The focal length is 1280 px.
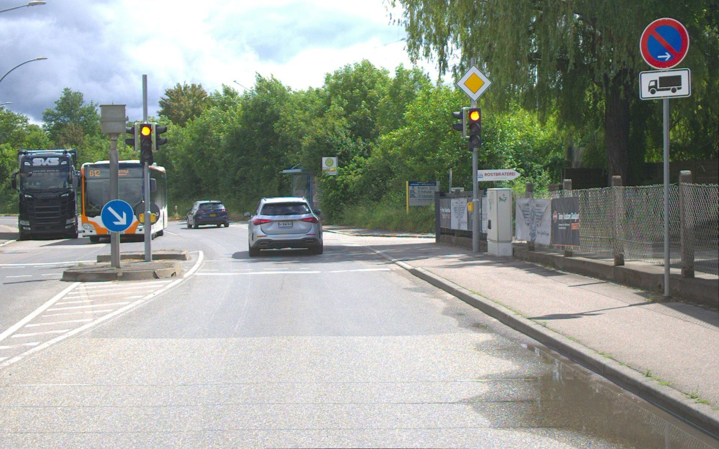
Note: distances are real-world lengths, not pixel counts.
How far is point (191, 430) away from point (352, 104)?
60.4 meters

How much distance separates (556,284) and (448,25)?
16.8 metres

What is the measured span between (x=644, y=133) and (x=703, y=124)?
1.82 m

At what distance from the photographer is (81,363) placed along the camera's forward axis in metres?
11.4

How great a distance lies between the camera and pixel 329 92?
229 feet

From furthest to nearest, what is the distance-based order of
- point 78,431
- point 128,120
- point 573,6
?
1. point 573,6
2. point 128,120
3. point 78,431

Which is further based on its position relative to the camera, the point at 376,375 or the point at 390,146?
the point at 390,146

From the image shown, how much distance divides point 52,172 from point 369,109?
61.6ft

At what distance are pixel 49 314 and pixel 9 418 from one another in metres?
8.11

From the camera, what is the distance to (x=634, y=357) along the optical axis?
11.0 metres

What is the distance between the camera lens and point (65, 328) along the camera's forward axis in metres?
14.6

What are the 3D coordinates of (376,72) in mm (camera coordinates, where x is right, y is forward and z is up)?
(1046, 68636, 7828)

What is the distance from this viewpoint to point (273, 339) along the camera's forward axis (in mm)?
13457

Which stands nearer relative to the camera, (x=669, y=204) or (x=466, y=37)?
(x=466, y=37)

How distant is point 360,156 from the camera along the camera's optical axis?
215 feet

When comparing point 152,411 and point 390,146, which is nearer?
point 152,411

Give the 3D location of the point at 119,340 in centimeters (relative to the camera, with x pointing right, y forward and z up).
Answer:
(-247, 1332, -125)

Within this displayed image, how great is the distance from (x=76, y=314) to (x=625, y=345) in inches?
306

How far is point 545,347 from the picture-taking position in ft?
41.3

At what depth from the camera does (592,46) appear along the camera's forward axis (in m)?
37.9

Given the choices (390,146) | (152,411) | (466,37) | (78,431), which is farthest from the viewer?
(390,146)

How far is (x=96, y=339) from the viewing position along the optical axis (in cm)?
1352

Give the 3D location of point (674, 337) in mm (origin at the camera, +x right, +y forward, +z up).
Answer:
(2988, 12058, -1098)
